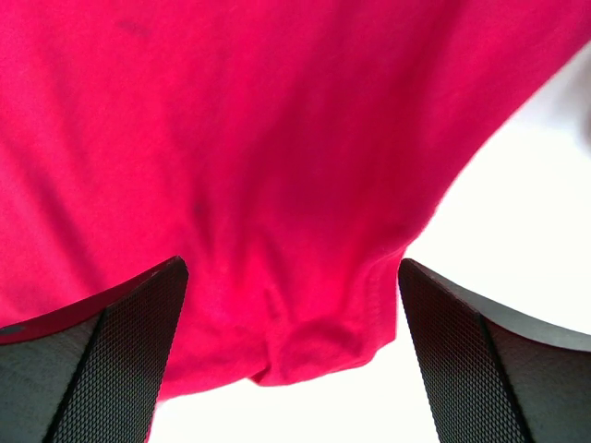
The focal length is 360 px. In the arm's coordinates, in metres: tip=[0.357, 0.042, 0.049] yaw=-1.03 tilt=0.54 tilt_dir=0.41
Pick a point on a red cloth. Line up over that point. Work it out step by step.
Red cloth: at (275, 143)
Spot straight below the gripper: (286, 238)
Offset right in the image ≈ -0.004 m
Offset up in the image ≈ 0.046 m
Image right, in the arm's axes = (cos(yaw), sin(yaw)) = (cos(-1.03), sin(-1.03)) = (0.515, -0.857)
Image up, in the arm's axes = (-sin(yaw), cos(yaw)) = (0.857, 0.515)
Move = offset right · image right + offset up · image up = -0.004 · (0.515, -0.857) + 0.046 · (0.857, 0.515) = (0.037, 0.027) m
Target = tip + move = (0.357, 0.042) + (0.037, 0.027) = (0.394, 0.069) m
Length of the move = √(0.037² + 0.027²) = 0.046 m
Lined up to begin with (within 0.02 m)? 0.046 ≥ 0.02, so no
